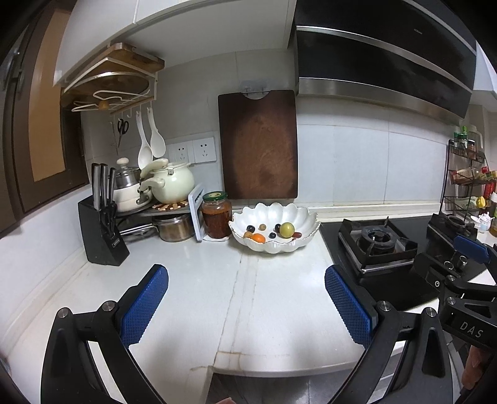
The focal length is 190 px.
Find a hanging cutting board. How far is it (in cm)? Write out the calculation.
Location: (257, 145)
Opposite edges: (220, 148), (297, 144)
Apparent span = √((297 - 220)² + (148 - 144)²) = 77 px
Real span ≈ 26.6 cm
Distance = focal length · real span / apparent span = 190 · 26.6 / 77 = 65.6 cm
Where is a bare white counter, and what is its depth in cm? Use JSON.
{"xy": [193, 279], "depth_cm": 45.5}
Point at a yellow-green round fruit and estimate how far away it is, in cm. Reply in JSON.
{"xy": [287, 229], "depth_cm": 57.5}
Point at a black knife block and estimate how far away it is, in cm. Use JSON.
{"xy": [102, 230], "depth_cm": 45.5}
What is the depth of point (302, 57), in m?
0.398
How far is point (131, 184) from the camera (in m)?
0.586
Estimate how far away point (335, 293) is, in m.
0.095
